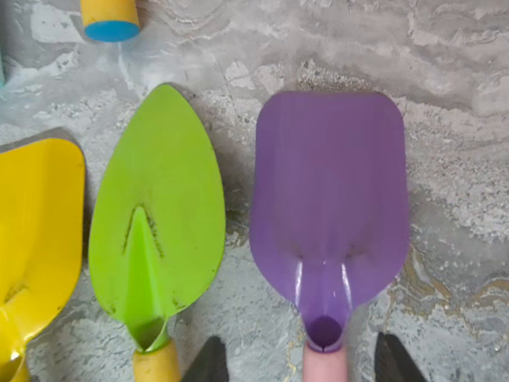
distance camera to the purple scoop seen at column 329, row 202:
16.5 cm
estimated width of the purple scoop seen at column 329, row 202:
6.9 cm
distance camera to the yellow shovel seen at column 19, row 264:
17.6 cm
